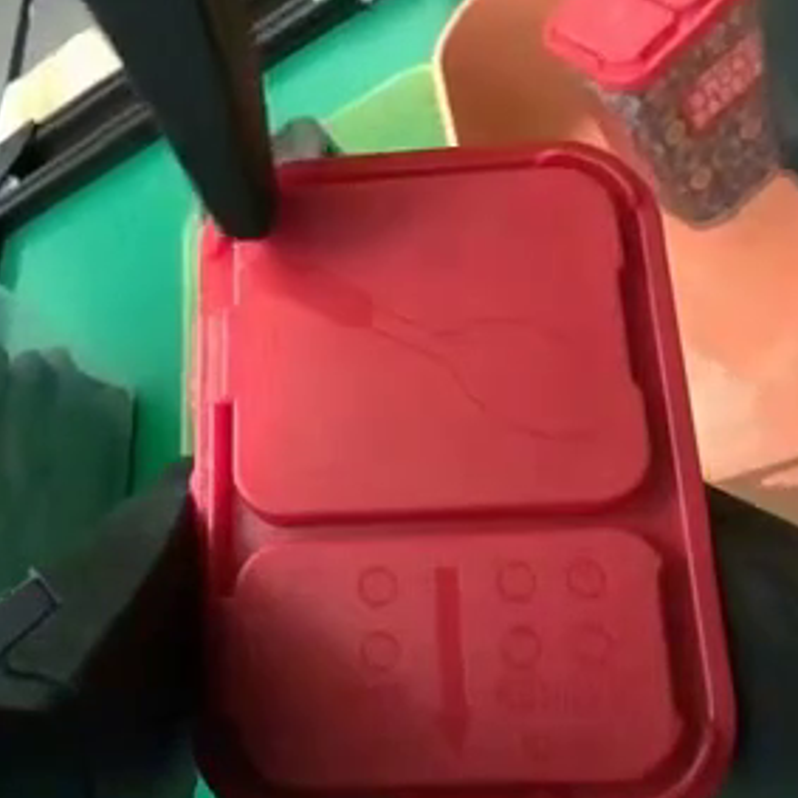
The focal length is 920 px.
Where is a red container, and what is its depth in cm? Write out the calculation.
Location: (469, 658)
Edge pixels: (199, 500), (703, 489)
Size in the image = sqrt((703 - 199)**2 + (500 - 489)**2) = 504 px
Actual size ~ 4.7 cm
Distance = focal length * actual size / size in the image = 920 * 4.7 / 504 = 8.6 cm
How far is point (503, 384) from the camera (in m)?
0.087
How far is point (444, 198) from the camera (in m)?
0.094
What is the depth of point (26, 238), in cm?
62.2
